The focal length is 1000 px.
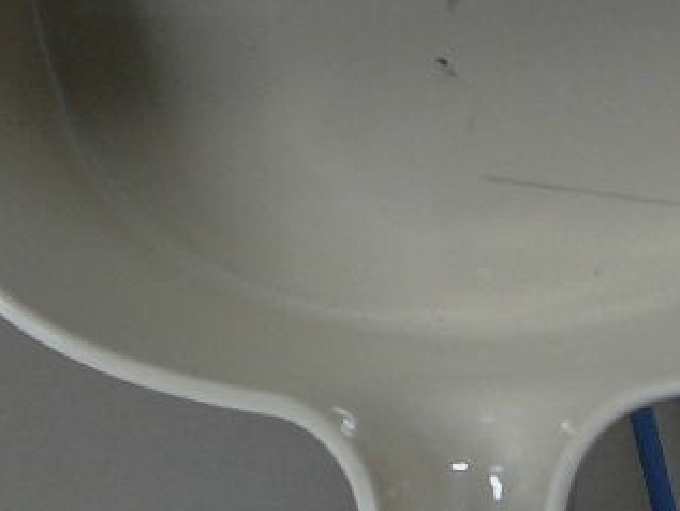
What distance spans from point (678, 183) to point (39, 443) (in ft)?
1.322

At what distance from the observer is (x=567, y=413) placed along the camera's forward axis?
0.159 meters

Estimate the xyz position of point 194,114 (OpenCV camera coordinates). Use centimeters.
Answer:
(-3.0, -2.9, 20.7)

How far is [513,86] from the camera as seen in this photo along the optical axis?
0.196 meters

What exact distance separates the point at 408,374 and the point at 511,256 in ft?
0.106

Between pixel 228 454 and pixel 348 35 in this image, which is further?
pixel 228 454

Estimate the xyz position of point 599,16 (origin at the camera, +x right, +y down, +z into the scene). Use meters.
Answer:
(0.052, -0.048, 0.194)

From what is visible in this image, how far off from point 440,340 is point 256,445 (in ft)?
1.002

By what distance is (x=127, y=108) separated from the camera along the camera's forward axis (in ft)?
0.687

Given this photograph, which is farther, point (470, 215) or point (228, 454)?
point (228, 454)

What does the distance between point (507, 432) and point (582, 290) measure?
3.8 centimetres

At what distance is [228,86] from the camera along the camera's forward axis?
207mm

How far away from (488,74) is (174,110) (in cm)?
6.5

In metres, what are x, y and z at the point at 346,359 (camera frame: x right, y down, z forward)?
(0.001, 0.019, 0.184)

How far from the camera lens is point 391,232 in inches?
7.70

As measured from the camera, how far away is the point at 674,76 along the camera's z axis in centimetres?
19.3

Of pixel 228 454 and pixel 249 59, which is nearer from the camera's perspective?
pixel 249 59

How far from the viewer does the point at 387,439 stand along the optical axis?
0.531ft

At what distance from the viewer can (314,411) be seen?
6.39 inches

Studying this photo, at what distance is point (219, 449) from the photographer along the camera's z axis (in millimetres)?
481

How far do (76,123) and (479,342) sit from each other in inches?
3.74
